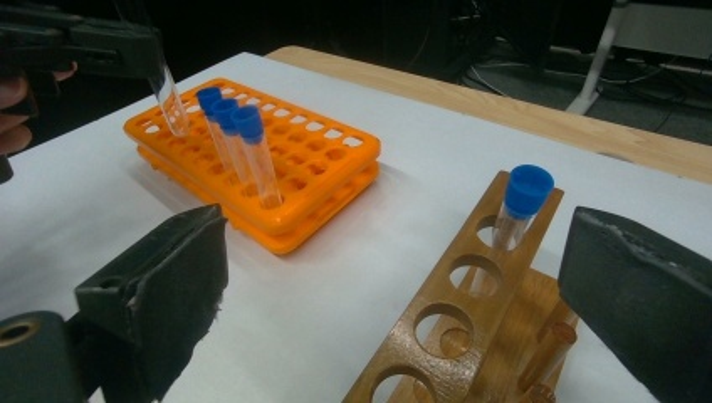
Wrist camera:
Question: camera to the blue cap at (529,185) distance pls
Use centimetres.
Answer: 13.9cm

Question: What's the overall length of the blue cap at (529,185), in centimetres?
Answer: 2.0cm

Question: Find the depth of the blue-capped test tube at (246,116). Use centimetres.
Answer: 21.6cm

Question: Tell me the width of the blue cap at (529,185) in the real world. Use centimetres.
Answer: 1.4cm

